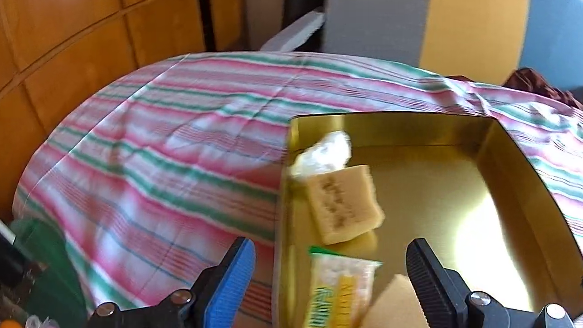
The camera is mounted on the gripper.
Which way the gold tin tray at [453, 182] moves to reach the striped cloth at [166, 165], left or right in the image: left.
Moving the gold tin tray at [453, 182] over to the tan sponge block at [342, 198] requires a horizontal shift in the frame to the left.
